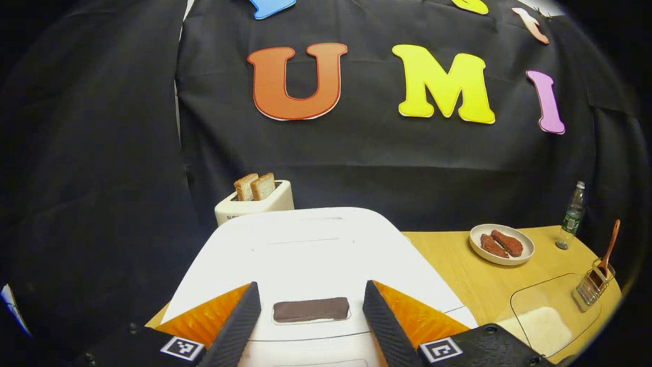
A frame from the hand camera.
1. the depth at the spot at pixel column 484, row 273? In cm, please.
roughly 34.7 cm
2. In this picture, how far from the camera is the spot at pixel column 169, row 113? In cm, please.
roughly 56.6 cm
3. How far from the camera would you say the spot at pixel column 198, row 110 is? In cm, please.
roughly 61.7 cm
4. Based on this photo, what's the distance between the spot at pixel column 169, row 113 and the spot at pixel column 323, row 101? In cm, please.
roughly 48.6 cm
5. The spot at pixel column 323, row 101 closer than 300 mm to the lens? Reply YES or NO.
NO
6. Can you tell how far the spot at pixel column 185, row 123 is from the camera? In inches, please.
roughly 24.7 in
